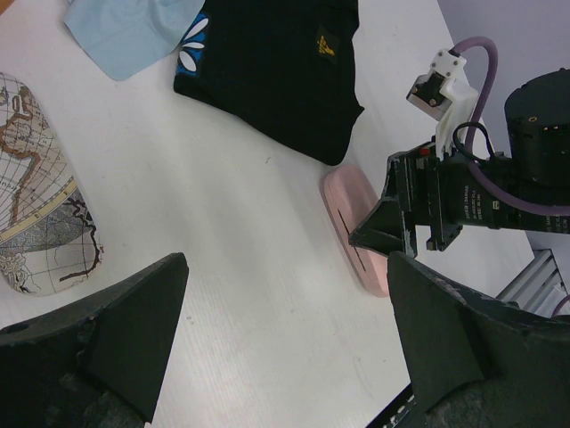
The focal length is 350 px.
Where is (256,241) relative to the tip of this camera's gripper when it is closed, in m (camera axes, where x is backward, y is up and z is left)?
(-0.195, -0.008, 0.031)

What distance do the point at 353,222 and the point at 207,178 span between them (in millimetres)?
162

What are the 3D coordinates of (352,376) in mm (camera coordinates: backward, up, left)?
(-373, -176, -67)

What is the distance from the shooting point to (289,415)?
325 millimetres

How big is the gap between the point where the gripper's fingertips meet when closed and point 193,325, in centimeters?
18.3

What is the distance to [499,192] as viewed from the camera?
0.840 ft

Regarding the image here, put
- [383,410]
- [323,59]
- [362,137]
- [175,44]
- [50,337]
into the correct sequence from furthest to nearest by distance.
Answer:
[362,137]
[323,59]
[383,410]
[175,44]
[50,337]

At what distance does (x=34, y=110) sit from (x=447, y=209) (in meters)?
0.326

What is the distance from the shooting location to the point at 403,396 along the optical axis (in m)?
0.407

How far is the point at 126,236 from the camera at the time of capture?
28.1cm

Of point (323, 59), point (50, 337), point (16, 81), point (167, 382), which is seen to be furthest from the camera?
point (323, 59)

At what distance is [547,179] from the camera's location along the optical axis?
0.749 ft

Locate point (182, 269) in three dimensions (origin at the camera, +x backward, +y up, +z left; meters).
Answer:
(-0.141, -0.023, 0.044)

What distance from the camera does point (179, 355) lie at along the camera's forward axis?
0.284 metres

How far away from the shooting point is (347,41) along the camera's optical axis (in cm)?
46.1

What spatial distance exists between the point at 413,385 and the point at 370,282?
281 millimetres

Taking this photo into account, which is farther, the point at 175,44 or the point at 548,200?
the point at 175,44

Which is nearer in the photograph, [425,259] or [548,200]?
[548,200]

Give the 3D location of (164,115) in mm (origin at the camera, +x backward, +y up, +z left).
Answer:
(-319, 90, 116)

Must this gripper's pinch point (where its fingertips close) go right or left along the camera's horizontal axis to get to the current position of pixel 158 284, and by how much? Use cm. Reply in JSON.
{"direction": "left", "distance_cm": 4.2}

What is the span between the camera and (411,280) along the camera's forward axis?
0.384 ft

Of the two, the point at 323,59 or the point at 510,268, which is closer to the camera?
the point at 323,59

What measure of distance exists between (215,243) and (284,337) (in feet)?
0.373

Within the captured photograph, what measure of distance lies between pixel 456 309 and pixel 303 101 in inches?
13.46

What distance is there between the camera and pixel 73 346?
0.070m

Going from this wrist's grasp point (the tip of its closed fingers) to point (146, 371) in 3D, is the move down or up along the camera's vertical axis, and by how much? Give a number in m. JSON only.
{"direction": "down", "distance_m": 0.029}

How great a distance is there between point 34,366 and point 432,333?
9.5 centimetres
